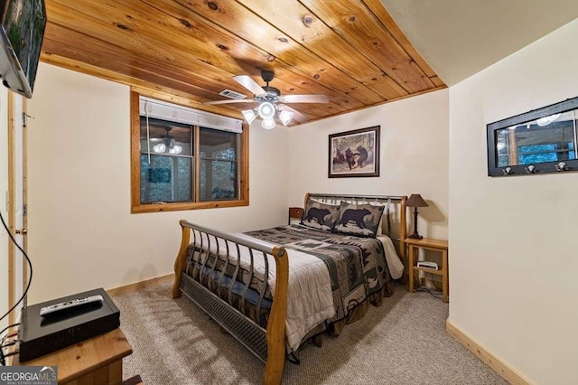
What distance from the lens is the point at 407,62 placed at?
2377mm

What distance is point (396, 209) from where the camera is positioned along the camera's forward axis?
3340mm

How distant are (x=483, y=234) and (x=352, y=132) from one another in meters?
2.41

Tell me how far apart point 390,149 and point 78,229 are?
3834mm

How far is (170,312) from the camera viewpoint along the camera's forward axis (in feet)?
7.96

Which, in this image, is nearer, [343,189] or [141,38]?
[141,38]

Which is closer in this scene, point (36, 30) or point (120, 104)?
point (36, 30)

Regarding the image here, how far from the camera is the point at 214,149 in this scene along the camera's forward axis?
3838 millimetres

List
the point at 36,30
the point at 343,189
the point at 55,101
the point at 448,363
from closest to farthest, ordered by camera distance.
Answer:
the point at 36,30 → the point at 448,363 → the point at 55,101 → the point at 343,189

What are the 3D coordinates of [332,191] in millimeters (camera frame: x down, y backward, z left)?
(-22, -4086, -726)

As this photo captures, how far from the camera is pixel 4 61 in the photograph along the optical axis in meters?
0.73

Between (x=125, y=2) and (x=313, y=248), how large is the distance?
7.93 feet

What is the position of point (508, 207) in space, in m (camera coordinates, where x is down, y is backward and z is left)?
(0.10, -1.61, -1.43)

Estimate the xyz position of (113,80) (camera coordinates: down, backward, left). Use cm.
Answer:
(-125, -277, 197)

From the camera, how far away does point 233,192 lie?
13.3ft

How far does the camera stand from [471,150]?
1.89 meters

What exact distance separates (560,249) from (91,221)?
12.6 feet

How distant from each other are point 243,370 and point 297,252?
0.96 meters

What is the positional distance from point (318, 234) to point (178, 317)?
5.87 ft

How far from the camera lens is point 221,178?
393 centimetres

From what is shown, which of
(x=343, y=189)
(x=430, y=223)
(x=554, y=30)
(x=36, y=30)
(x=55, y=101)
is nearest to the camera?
(x=36, y=30)

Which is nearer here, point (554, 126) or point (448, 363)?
point (554, 126)

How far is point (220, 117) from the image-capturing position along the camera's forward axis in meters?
3.74
